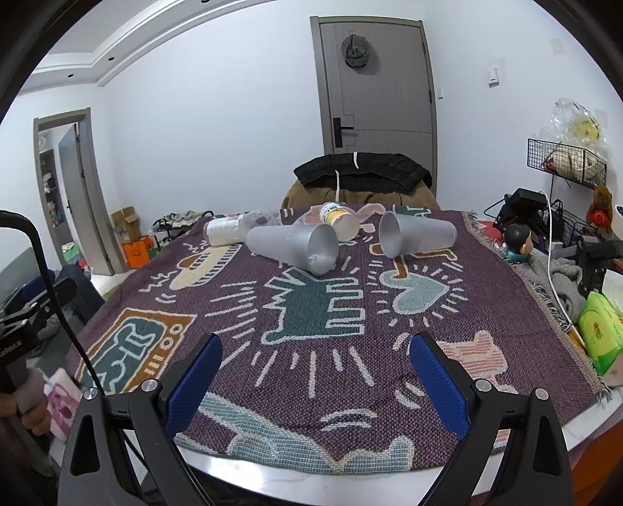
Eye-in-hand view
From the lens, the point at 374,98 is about 143.5 cm away.
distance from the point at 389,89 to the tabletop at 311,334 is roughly 188.0 cm
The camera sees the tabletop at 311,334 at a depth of 29.1 cm.
